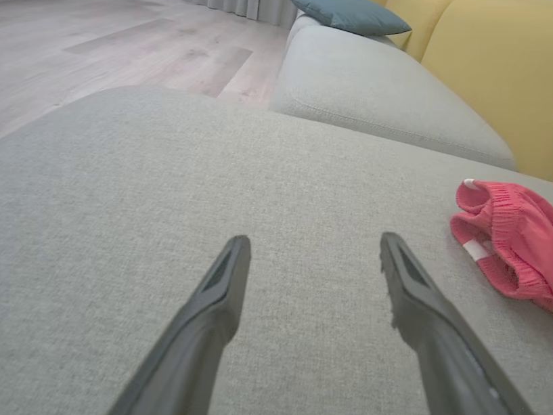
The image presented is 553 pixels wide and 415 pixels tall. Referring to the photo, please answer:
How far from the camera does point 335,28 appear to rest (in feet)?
5.00

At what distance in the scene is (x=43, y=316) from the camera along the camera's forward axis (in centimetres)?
18.4

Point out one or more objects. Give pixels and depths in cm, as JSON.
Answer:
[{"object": "shorts", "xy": [530, 254], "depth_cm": 21.9}]

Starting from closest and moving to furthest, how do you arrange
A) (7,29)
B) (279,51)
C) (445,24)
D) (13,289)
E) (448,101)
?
(13,289) < (448,101) < (445,24) < (7,29) < (279,51)

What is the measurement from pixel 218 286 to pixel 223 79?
1758mm

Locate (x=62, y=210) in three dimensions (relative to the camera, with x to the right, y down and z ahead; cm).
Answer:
(-14.8, 0.2, 24.5)

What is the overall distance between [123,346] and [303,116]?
0.56 metres

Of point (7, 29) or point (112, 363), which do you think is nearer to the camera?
point (112, 363)

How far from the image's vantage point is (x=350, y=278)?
23.1 cm

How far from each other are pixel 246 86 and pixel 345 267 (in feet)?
5.27

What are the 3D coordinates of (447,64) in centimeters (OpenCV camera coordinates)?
(66.2, -55.9, 122.8)

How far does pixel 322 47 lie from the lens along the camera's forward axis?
3.277 feet

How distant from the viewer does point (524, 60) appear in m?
0.79

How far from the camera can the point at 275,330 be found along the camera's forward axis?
0.20 m

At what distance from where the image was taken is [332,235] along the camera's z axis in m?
0.26

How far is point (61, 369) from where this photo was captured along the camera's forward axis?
167 millimetres

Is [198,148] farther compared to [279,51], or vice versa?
[279,51]

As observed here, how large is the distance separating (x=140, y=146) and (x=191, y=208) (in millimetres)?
107
